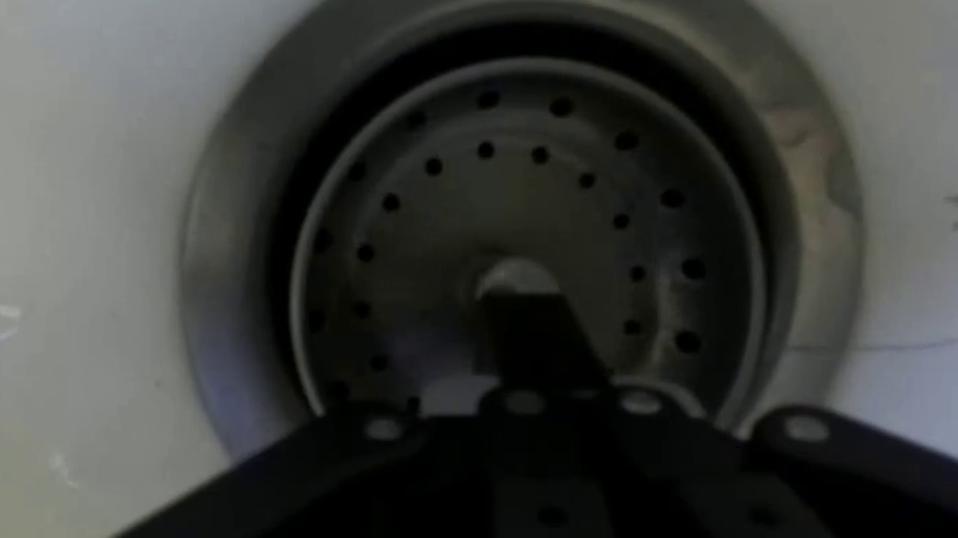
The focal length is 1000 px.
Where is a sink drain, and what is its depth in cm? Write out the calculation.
Pixel: (532, 107)
Opposite edges: (190, 202), (852, 167)
Size in pixels = √((852 − 190)² + (202 − 167)²) = 663 px
Physical size ≈ 10.6 cm
Depth = focal length × physical size / size in pixels = 1000 × 10.6 / 663 = 16.0 cm
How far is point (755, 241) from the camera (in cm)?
16.4
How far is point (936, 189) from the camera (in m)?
0.16
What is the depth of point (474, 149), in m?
0.16
